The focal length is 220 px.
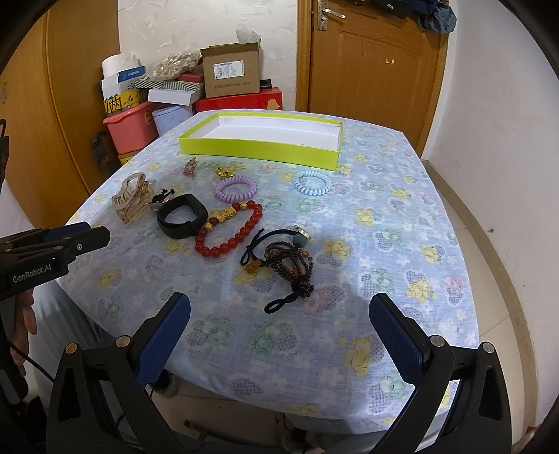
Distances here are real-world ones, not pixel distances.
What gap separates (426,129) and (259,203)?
1.43 m

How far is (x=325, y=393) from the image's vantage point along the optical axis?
11.8 cm

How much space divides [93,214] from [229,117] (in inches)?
13.58

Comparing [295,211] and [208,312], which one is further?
[295,211]

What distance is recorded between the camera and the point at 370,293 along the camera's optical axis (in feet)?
0.56

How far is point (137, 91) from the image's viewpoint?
25.17 inches

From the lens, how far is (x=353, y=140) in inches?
15.15

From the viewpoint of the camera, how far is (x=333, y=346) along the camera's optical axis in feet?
0.47

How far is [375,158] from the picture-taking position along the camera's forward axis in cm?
33.9

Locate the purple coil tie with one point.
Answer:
[236,188]

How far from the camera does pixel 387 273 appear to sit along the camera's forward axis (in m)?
0.18

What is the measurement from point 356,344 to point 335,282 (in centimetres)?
5.8

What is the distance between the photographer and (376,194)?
0.871 ft

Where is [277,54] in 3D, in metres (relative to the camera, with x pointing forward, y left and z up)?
(0.776, 0.002, 0.878)

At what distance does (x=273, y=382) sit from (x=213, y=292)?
90mm

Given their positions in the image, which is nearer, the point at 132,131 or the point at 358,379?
the point at 358,379

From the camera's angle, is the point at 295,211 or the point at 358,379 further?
the point at 295,211

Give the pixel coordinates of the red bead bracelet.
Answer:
[229,229]

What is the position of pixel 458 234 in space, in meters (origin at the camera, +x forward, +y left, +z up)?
(0.878, -0.999, -0.001)

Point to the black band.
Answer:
(182, 217)
